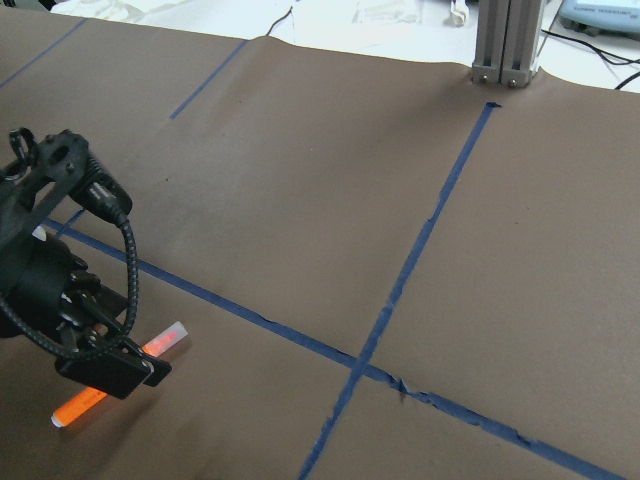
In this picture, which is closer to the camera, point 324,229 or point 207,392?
point 207,392

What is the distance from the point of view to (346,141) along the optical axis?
51.6 centimetres

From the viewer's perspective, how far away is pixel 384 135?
50.8cm

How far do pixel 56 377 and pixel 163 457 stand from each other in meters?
0.14

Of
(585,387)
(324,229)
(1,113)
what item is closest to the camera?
(585,387)

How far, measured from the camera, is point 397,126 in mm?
512

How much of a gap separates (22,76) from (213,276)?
1.839 ft

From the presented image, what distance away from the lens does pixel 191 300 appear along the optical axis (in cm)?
44.7

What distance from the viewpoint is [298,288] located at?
0.43m

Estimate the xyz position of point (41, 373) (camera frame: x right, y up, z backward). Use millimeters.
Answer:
(-266, -129, -439)

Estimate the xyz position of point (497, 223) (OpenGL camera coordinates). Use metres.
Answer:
(0.161, 0.014, -0.422)

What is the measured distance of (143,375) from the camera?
1.090 ft

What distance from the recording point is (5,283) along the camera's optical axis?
27.3cm

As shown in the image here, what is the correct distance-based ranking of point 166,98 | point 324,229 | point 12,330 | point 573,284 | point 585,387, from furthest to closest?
point 166,98 > point 324,229 > point 573,284 > point 585,387 > point 12,330

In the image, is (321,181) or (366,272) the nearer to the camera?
(366,272)

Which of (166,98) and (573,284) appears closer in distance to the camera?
(573,284)

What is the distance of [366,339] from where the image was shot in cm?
39.0

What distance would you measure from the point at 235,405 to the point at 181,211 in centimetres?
22.8

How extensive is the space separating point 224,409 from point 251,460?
0.156 ft

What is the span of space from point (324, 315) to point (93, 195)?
212mm

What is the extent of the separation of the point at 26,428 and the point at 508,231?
0.47 m

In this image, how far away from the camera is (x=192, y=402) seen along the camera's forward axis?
1.286 feet

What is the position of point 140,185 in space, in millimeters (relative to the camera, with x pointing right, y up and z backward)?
(-214, 63, -549)
